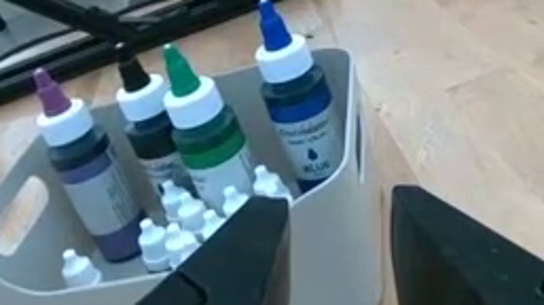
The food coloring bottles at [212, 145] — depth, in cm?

about 33.5 cm

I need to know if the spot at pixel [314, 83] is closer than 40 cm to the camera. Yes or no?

yes

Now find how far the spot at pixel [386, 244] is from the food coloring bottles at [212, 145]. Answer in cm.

about 10.0 cm

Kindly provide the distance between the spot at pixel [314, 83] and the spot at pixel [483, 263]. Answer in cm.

about 26.1 cm

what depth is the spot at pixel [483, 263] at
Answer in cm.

about 7.8 cm

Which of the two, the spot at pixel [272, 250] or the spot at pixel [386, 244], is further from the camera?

the spot at pixel [386, 244]

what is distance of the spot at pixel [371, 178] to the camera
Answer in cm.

about 39.0 cm

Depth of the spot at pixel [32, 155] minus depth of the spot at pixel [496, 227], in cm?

about 6.7 cm

